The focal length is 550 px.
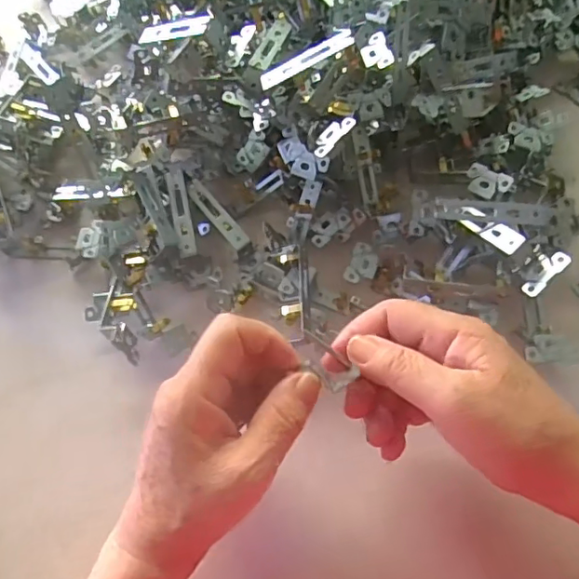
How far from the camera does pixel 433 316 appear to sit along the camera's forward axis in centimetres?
30.0

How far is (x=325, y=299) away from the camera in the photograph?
0.412 metres

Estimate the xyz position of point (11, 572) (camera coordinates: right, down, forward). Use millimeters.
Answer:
(-175, 178, 349)

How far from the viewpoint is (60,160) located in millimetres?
489

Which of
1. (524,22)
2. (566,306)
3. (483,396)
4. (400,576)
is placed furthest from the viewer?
(524,22)

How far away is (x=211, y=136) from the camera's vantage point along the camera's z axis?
0.427 m

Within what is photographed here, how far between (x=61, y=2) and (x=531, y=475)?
579 millimetres

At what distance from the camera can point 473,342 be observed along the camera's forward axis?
0.282 metres

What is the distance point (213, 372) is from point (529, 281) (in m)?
0.209

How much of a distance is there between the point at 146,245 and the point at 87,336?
0.080m

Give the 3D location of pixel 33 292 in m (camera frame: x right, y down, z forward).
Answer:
(-0.200, 0.003, 0.433)

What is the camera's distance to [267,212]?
448mm

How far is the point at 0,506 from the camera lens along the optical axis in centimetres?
37.1

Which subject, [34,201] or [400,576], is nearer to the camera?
[400,576]

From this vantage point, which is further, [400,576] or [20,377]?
[20,377]

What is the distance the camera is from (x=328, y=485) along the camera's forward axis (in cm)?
35.4

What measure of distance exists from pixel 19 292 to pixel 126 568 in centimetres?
24.8

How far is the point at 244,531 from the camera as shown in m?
0.352

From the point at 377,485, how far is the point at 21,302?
0.985 feet

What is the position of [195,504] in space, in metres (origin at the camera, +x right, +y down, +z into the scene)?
(-0.045, 0.104, 0.268)

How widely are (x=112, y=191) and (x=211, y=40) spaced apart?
13.5cm

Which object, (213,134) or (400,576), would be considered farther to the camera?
(213,134)

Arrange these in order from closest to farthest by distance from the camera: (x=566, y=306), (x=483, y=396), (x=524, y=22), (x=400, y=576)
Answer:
1. (x=483, y=396)
2. (x=400, y=576)
3. (x=566, y=306)
4. (x=524, y=22)
